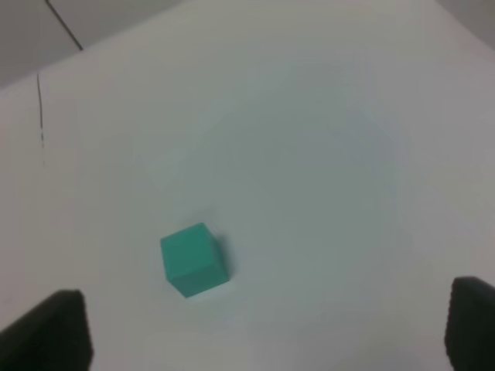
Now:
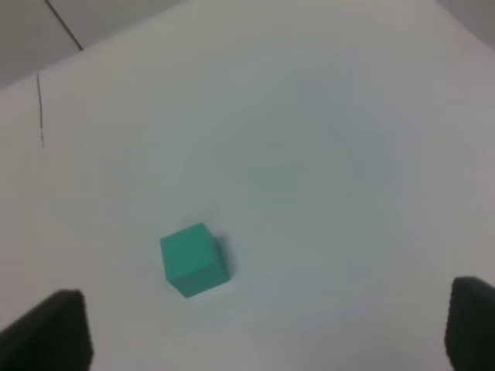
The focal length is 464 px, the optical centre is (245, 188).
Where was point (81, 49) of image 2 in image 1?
[81, 49]
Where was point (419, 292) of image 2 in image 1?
[420, 292]
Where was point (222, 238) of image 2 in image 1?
[222, 238]
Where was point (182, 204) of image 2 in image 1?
[182, 204]
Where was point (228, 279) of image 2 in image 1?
[228, 279]
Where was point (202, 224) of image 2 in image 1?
[202, 224]
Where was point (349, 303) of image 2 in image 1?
[350, 303]
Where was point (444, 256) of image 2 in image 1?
[444, 256]
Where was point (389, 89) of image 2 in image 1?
[389, 88]
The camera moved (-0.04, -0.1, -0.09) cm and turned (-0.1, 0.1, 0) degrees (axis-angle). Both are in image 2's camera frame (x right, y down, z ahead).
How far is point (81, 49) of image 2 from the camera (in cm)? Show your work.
Match in image 1: (81, 49)
Lens distortion: small
With the camera's turn undone = (81, 49) rotated by (0.1, -0.1, 0) degrees = (80, 48)
Disparity in x = 80 - 81 = -1 px, too small to triangulate
Depth by eye ~ 66.4 cm
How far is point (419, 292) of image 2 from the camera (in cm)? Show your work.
Match in image 1: (420, 292)
Lens distortion: small
With the camera's turn undone = (420, 292) rotated by (0.1, -0.1, 0) degrees = (419, 291)
Disparity in y = 291 - 292 = -1 px, too small to triangulate
Depth by eye ~ 36.4 cm
